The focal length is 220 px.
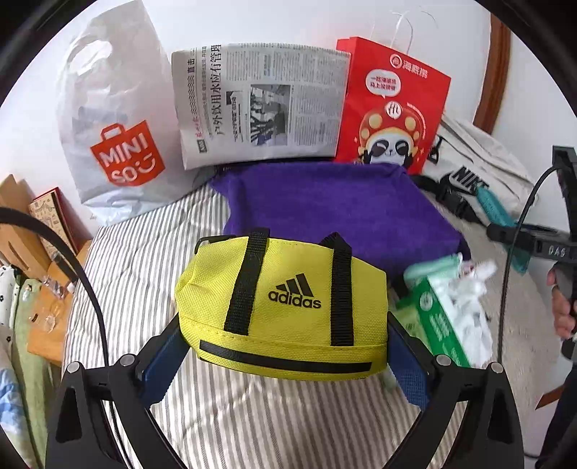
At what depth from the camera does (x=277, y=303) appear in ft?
0.318

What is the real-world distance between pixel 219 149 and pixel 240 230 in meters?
0.128

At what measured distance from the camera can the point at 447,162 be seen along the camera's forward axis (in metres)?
0.362

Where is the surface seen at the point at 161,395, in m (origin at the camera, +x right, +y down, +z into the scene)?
(-0.050, 0.059, 0.065)

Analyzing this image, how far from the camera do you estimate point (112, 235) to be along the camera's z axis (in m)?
0.275

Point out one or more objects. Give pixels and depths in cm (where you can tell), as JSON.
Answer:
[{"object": "red paper bag", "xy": [391, 105], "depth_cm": 30.6}, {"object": "newspaper", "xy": [259, 105], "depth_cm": 28.3}, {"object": "white shopping bag", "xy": [108, 118]}]

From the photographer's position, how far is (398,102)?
0.300m

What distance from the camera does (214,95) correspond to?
252 mm

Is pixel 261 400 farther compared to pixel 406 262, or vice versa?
pixel 406 262

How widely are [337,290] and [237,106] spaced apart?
0.305m

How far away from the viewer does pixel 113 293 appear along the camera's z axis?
0.706 ft

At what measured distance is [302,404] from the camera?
0.164m

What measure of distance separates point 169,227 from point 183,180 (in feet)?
0.251

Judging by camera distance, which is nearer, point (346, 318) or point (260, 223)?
point (346, 318)

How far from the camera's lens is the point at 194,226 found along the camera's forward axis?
0.297 metres

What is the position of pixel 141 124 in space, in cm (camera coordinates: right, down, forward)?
(-16.6, -14.6, 18.6)

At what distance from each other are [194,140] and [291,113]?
0.157m

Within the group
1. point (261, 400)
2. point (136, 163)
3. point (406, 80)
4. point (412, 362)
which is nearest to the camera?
point (412, 362)
